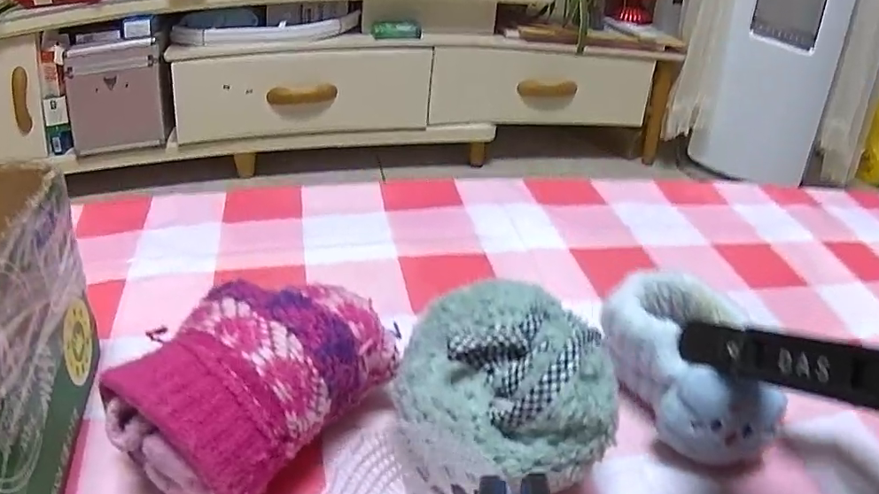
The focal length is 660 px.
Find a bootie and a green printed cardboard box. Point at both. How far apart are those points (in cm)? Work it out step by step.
Bootie: at (699, 424), depth ≈ 23.9 cm
Green printed cardboard box: at (8, 389), depth ≈ 16.5 cm
Difference across the image ≈ 23.1 cm
Depth difference = 23.9 - 16.5 = 7.4 cm
Distance = √(difference across the image² + depth difference²) = √(23.1² + 7.4²) = 24.3 cm
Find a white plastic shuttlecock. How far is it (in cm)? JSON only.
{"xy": [378, 478], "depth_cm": 24.6}
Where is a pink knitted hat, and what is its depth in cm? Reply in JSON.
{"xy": [247, 405], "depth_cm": 20.4}
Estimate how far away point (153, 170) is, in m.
1.251
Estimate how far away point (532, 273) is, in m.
0.371
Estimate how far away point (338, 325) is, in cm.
23.6
